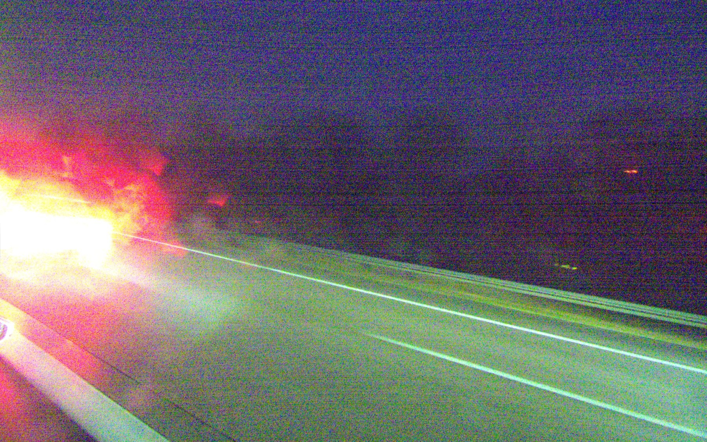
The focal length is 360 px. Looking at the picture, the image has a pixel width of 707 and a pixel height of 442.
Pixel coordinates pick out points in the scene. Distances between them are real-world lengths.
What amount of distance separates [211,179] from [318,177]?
8.86 metres

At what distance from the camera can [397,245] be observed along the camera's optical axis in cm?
1944

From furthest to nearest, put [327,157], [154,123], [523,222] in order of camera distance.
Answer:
[154,123] → [327,157] → [523,222]

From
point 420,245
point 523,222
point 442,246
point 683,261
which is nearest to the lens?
point 683,261

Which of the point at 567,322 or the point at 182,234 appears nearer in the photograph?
the point at 567,322

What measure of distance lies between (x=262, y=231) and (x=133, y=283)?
59.2ft

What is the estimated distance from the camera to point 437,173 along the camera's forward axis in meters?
17.4

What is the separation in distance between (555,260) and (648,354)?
9637mm

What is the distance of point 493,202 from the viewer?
17388 millimetres

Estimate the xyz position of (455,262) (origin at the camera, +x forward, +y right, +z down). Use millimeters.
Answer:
(18412, 5100, 1535)

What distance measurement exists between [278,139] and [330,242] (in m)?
8.89

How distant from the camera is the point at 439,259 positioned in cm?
1826

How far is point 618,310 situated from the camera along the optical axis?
1010cm

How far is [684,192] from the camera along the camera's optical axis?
1474 cm

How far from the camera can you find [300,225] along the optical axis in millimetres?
27788

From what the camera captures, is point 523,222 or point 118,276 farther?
point 523,222

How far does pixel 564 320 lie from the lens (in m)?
10.3

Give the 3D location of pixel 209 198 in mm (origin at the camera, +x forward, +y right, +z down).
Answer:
(28777, -11531, -2486)

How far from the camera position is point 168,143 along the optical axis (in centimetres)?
2899

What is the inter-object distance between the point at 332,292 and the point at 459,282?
6.73 m

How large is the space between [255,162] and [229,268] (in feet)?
58.9

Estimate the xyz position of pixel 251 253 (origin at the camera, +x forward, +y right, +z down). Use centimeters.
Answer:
(1692, -483, 101)

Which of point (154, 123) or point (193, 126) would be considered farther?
point (154, 123)
